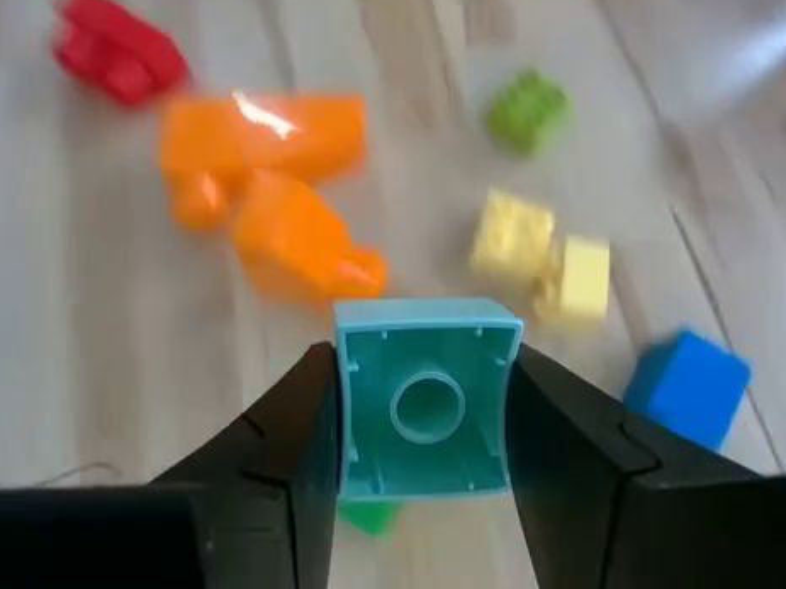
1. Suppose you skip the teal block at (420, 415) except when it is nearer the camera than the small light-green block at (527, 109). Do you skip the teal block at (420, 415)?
no
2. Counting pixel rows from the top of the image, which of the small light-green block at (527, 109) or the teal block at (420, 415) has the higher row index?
the teal block
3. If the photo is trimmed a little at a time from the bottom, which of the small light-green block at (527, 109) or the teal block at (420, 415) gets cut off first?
the teal block
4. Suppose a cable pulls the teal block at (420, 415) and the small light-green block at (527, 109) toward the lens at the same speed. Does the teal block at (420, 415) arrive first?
yes
